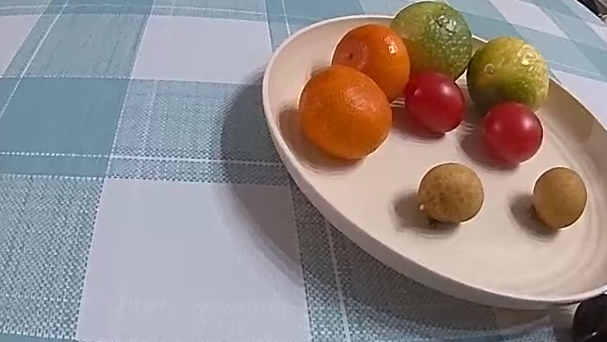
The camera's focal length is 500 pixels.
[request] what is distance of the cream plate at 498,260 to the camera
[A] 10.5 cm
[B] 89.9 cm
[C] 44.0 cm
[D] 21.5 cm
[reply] D
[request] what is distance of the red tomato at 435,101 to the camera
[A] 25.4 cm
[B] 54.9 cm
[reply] A
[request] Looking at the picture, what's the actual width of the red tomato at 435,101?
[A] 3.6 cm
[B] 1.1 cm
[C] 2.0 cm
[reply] A
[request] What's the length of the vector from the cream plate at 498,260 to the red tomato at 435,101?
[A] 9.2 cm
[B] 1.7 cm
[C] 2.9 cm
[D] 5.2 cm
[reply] A
